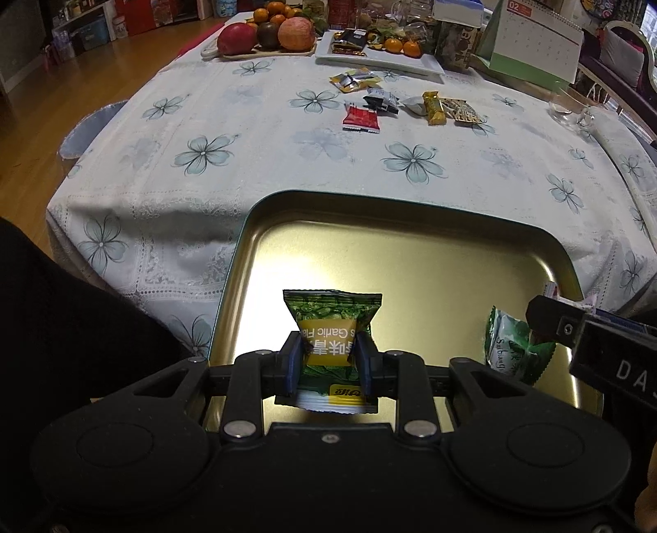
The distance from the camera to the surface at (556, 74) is 471 mm.
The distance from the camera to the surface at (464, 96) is 465 mm.
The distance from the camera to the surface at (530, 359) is 186 mm.
